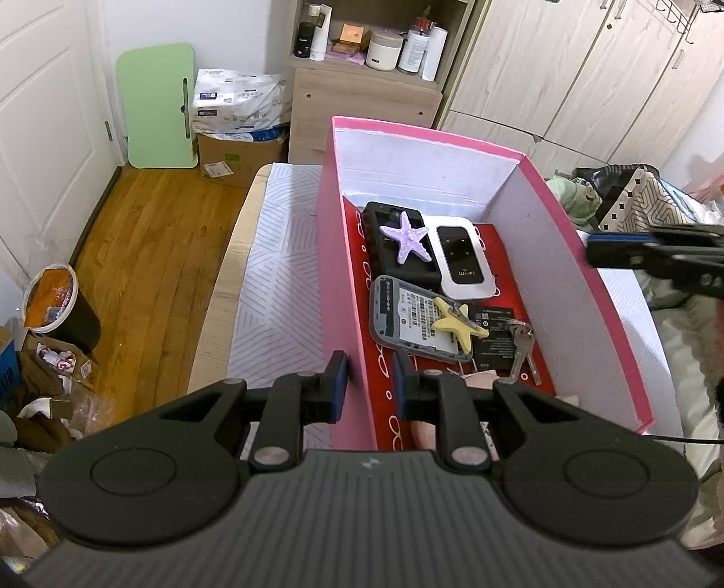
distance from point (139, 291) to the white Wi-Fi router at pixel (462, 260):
104.9 cm
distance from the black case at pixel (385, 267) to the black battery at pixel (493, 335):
11.2 cm
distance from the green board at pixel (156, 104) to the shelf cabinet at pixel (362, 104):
83.9 cm
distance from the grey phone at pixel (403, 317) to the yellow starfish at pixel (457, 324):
4.5 cm
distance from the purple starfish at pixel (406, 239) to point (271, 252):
12.0 cm
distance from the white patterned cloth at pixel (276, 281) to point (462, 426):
23.2 cm
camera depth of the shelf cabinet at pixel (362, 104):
91.9 cm
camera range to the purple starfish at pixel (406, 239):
29.5 cm
